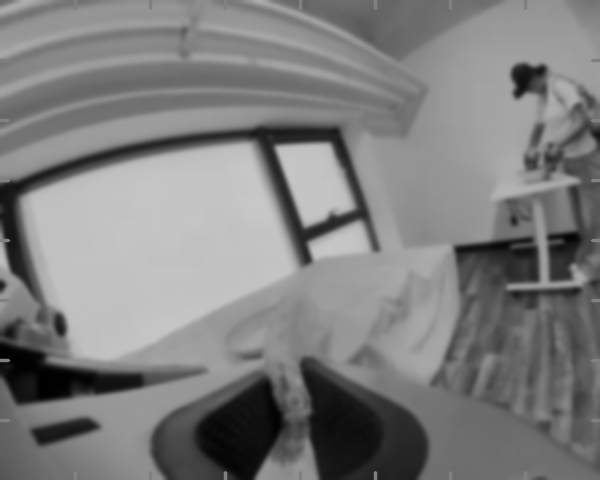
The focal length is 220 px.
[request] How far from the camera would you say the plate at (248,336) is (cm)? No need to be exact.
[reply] 57 cm, roughly.
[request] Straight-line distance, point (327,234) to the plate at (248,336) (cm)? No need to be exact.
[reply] approx 130 cm
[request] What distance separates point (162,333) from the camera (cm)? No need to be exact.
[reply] Approximately 104 cm.
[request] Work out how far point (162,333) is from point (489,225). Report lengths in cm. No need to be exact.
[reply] 306 cm
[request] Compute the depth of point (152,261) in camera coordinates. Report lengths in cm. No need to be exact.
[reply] About 108 cm.
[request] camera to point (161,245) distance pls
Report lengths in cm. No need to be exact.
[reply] 113 cm from the camera.
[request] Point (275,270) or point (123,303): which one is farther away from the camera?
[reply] Farther: point (275,270)
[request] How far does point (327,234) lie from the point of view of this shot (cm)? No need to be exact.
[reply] I'd say 177 cm.
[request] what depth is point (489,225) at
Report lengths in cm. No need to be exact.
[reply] Roughly 194 cm from the viewpoint.
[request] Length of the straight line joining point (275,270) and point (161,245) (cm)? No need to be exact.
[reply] Around 77 cm, point to point.
